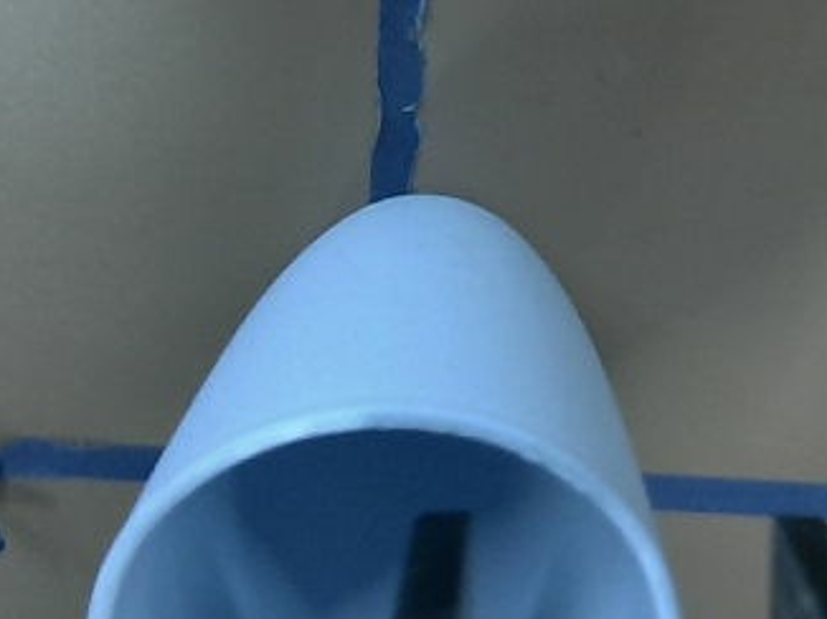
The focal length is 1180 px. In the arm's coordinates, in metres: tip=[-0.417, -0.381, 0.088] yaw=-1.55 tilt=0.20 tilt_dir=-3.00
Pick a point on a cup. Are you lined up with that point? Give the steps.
Cup: at (414, 371)
Going straight down, the gripper lands at: (574, 288)
Gap right in the image ≈ -0.026 m
Gap up in the image ≈ 0.031 m, ignoring height (the point only appears below the landing spot because of the viewpoint)
Image right, in the arm's axes = (cos(yaw), sin(yaw)) = (cos(-1.55), sin(-1.55)) = (0.021, -1.000)
Image up, in the arm's axes = (-sin(yaw), cos(yaw)) = (1.000, 0.021)
Move = gap right × image right + gap up × image up = -0.026 × (0.021, -1.000) + 0.031 × (1.000, 0.021) = (0.030, 0.027) m
New position = tip + move = (-0.417, -0.381) + (0.030, 0.027) = (-0.387, -0.354) m
Distance to move = √(0.030² + 0.027²) = 0.040 m
Lined up (within 0.02 m)? 0.040 ≥ 0.02, so no
